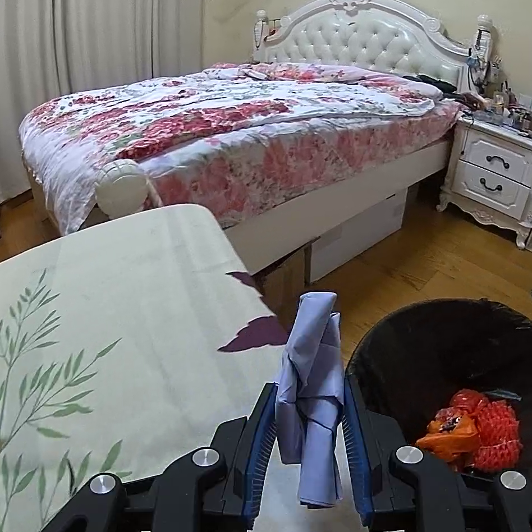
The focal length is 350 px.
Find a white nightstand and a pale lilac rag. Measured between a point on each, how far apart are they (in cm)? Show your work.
White nightstand: at (496, 178), depth ≈ 141.9 cm
Pale lilac rag: at (312, 391), depth ≈ 10.7 cm
Difference in the image plane ≈ 113.1 cm
Depth difference = 141.9 - 10.7 = 131.2 cm
Total distance = √(difference in the image plane² + depth difference²) = √(113.1² + 131.2²) = 173.2 cm
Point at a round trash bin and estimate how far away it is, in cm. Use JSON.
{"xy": [427, 351], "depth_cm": 35.9}
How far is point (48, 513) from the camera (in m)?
0.11
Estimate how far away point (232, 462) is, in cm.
7.8
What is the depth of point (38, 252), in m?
0.28
